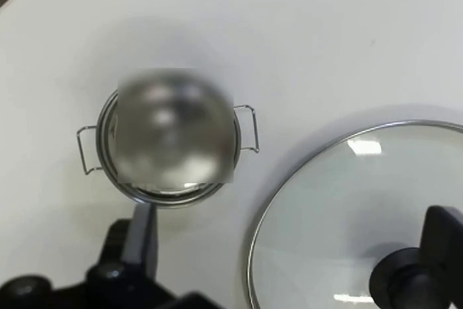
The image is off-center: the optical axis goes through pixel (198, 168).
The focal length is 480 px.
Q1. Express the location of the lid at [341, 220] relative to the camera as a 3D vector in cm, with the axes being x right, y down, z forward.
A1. (11.4, 4.1, 38.5)

